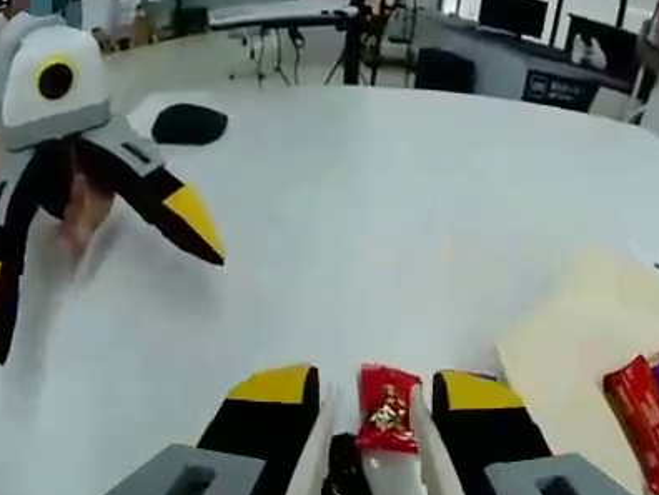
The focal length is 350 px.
Checking: how far is the spot at pixel x=471, y=200 from my camera right now? Use a full sentence.
From the look of it, the spot at pixel x=471, y=200 is 11.7 inches from the camera.
Compute the depth of the spot at pixel x=403, y=215 in camera coordinates. Use a full sentence.
Measured from the camera, the spot at pixel x=403, y=215 is 10.8 inches away.
Give me the range from the camera to the spot at pixel x=648, y=309. Use a full sentence.
The z-distance from the camera to the spot at pixel x=648, y=309 is 6.8 inches.
Distance of the spot at pixel x=277, y=235 from the lens? Use a full sentence.
From the look of it, the spot at pixel x=277, y=235 is 9.9 inches from the camera.
I want to know how far the spot at pixel x=292, y=267 is from the spot at pixel x=346, y=319. Use a full sentence.
Taking depth into account, the spot at pixel x=292, y=267 and the spot at pixel x=346, y=319 are 2.1 inches apart.
Work out which of the spot at pixel x=292, y=267 and the spot at pixel x=346, y=319 is closer to the camera. Use a full sentence.
Between the spot at pixel x=292, y=267 and the spot at pixel x=346, y=319, the one that comes first in depth is the spot at pixel x=346, y=319.
